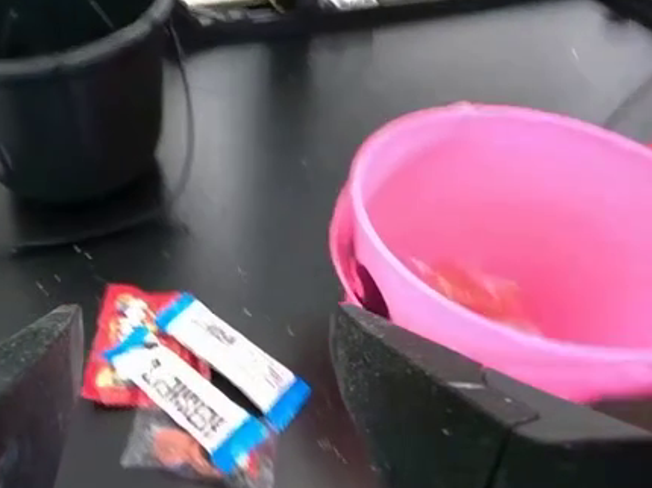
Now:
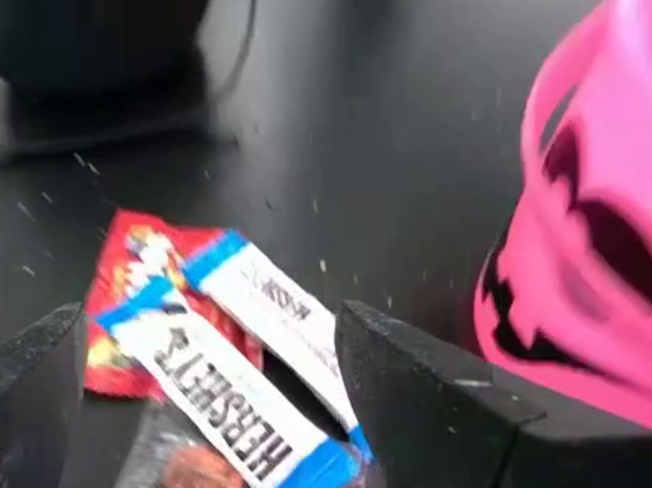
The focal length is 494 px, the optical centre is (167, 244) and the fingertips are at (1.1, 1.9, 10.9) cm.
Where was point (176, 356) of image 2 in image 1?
[154, 374]
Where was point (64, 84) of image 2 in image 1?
[62, 195]
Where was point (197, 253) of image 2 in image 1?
[163, 308]
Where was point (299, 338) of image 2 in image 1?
[231, 358]
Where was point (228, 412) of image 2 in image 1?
[188, 404]
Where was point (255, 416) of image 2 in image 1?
[204, 405]
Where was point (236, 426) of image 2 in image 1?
[193, 411]
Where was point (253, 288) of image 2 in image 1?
[201, 329]
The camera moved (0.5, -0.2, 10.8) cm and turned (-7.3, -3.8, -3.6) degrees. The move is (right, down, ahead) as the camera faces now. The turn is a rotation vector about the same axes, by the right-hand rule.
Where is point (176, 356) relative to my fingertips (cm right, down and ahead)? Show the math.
Same point in image 1: (154, 374)
Lens distortion: small
With the camera's turn undone = (154, 374) rotated by (7.3, 3.8, 3.6) degrees = (181, 309)
Shift in y = 309 - 356 = -47 px
Pixels from centre = 309 - 244 = 65 px
Depth = (focal length * move down - pixels from centre * move ahead) / shift = (494 * (-0.2) - 65 * 10.8) / (-47) = (-98.8 - 702) / (-47) = -800.8 / (-47) = 17.0 cm
Right of the camera = (x - centre x) * depth / focal length = (176 - 167) * 17.0 / 494 = 0.3 cm
Down from the camera = (y - centre y) * depth / focal length = (356 - 244) * 17.0 / 494 = 3.9 cm
Offset = (right, down, depth) - fingertips = (0.3, 3.9, 17.0) - (1.1, 1.9, 10.9) = (-0.8, 2.0, 6.1) cm
Between the fingers? no
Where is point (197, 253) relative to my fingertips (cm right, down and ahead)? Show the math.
Same point in image 1: (163, 308)
Lens distortion: small
With the camera's turn undone = (163, 308) rotated by (7.3, 3.8, 3.6) degrees = (194, 245)
Shift in y = 245 - 253 = -8 px, too small to triangulate
Depth by eye ≈ 20.6 cm
Right of the camera = (x - centre x) * depth / focal length = (197 - 167) * 20.6 / 494 = 1.3 cm
Down from the camera = (y - centre y) * depth / focal length = (253 - 244) * 20.6 / 494 = 0.4 cm
Offset = (right, down, depth) - fingertips = (1.3, 0.4, 20.6) - (1.1, 1.9, 10.9) = (0.2, -1.5, 9.7) cm
Between the fingers? no
